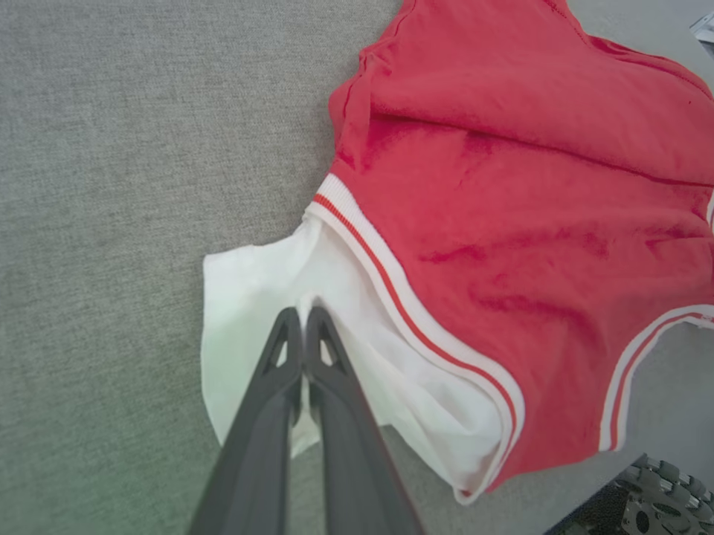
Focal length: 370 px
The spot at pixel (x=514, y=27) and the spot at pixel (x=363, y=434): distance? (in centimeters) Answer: It's about 26.6 cm.
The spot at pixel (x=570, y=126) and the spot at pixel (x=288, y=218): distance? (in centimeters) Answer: It's about 17.5 cm.
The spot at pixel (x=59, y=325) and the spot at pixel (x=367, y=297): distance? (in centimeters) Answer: It's about 10.5 cm.
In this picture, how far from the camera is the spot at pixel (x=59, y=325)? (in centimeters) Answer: I'd say 10.5 cm.
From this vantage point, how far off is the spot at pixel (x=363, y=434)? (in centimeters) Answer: Looks like 6.4 cm.
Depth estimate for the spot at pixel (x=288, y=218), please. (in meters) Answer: I'd say 0.143 m.
